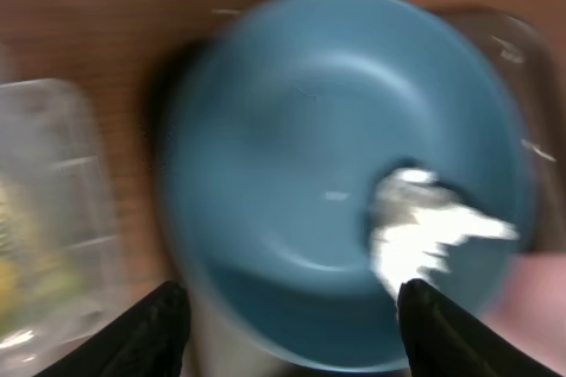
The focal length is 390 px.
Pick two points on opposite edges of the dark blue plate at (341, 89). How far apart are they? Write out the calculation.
Actual size ≈ 20.1 cm
Opposite edges: (230, 311), (466, 41)
Size in pixels = √((466 - 230)² + (311 - 41)²) = 359 px
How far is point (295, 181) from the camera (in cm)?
24.2
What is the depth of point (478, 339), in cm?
6.3
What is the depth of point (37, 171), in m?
0.210
